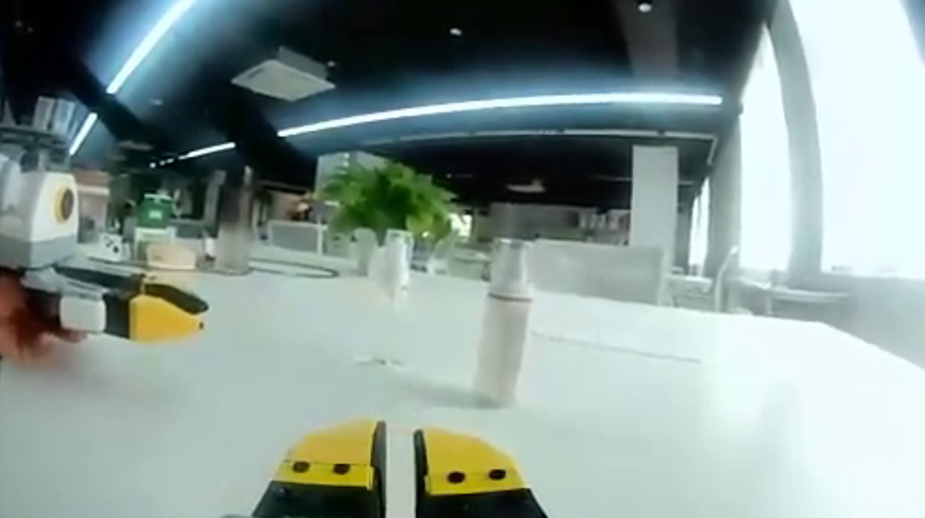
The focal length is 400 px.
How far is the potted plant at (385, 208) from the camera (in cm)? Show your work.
True size ≈ 19.7 cm
Edge pixels: (385, 159), (385, 236)
Size in the image = 236 - 159 = 77 px
Depth = focal length * true size / size in the image = 400 * 19.7 / 77 = 102.3 cm
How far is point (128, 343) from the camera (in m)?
0.27
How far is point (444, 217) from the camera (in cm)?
102.0
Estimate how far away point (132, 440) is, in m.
0.14
